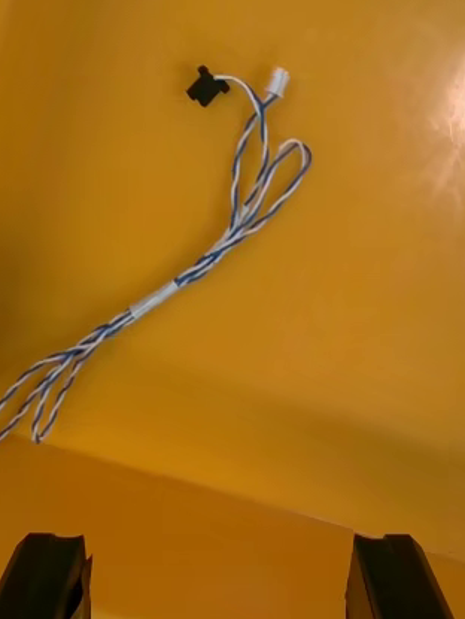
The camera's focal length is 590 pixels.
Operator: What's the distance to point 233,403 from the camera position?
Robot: 23.3cm
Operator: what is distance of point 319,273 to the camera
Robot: 21.4cm
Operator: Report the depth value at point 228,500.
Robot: 24.8cm
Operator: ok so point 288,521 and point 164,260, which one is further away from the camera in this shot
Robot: Point 288,521
